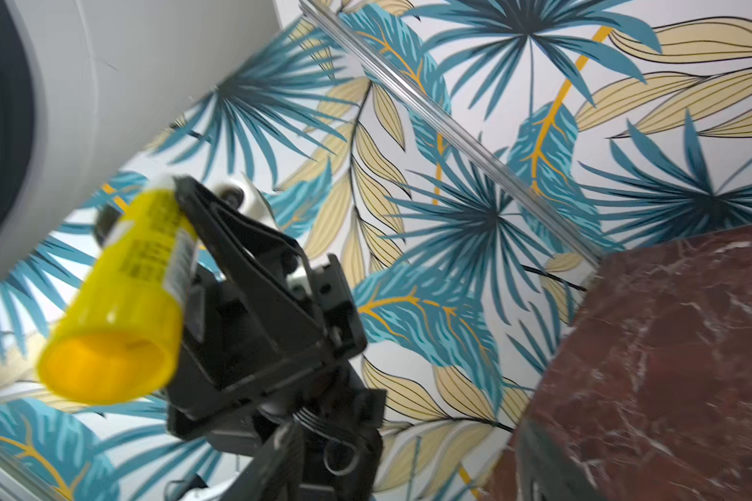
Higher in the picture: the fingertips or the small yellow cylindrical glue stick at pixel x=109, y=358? the small yellow cylindrical glue stick at pixel x=109, y=358
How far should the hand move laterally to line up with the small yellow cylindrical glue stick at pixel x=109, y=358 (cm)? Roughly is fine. 7 centimetres left
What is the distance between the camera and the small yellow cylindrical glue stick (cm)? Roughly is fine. 8 centimetres
